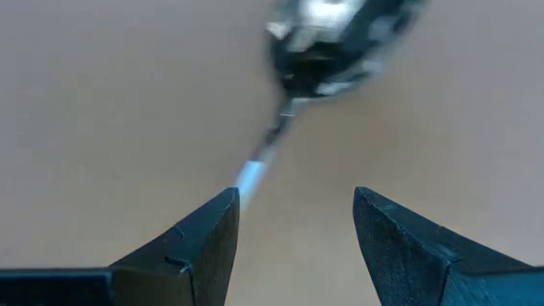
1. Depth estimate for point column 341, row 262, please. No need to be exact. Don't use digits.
fifteen centimetres
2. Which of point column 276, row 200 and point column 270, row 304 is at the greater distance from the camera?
point column 270, row 304
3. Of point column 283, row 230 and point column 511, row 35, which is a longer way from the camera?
point column 283, row 230
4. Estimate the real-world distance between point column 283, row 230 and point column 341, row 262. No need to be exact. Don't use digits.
three centimetres
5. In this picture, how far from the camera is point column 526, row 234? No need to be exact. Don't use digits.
fourteen centimetres
